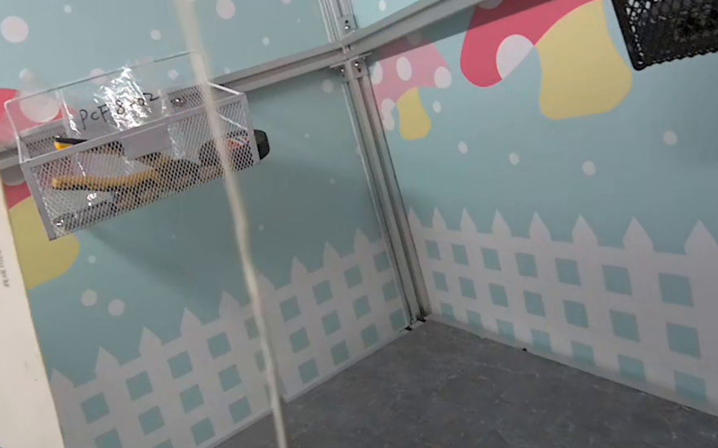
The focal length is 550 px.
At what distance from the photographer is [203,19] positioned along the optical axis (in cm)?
74.4

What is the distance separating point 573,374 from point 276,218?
0.436 meters

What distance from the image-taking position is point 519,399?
25.35 inches

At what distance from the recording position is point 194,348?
30.26 inches

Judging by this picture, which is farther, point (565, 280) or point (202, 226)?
point (202, 226)

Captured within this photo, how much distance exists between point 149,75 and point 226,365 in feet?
1.314

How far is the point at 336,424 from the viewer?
687mm

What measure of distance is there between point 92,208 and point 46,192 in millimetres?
48

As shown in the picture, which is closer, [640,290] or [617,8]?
[617,8]

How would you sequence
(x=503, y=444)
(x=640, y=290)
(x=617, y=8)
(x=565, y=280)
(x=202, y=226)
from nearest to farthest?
(x=617, y=8)
(x=503, y=444)
(x=640, y=290)
(x=565, y=280)
(x=202, y=226)

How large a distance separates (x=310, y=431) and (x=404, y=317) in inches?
12.94

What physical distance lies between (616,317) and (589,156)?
0.176m

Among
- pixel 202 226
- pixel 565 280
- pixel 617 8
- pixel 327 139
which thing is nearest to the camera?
pixel 617 8

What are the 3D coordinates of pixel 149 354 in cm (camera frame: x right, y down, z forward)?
(-29.4, 16.8, 73.4)

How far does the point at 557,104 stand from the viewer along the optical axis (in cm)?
62.7

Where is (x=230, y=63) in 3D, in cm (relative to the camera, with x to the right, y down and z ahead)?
(-19.0, -21.8, 77.2)

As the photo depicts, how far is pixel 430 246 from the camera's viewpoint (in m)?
0.899

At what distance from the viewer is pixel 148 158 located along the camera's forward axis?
58.2 cm

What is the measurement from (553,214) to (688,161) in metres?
0.163

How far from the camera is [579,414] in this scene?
0.595 m

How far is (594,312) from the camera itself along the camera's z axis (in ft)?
2.237

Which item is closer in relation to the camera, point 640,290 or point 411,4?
point 640,290

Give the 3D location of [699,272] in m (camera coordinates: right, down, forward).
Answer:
(0.319, 0.042, 0.568)
